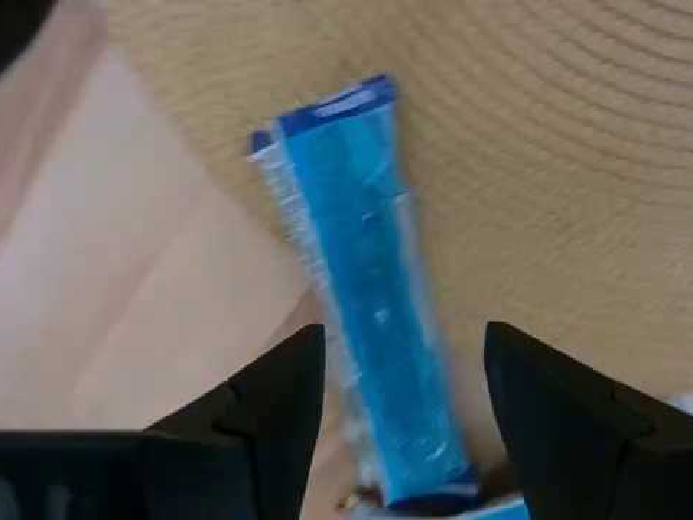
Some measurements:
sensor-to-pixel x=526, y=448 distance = 8.2 cm
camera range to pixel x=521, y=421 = 8.4 cm
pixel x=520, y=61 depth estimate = 12.0 cm
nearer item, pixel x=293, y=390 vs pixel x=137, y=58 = pixel x=293, y=390
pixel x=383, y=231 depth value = 12.2 cm
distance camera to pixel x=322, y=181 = 11.7 cm
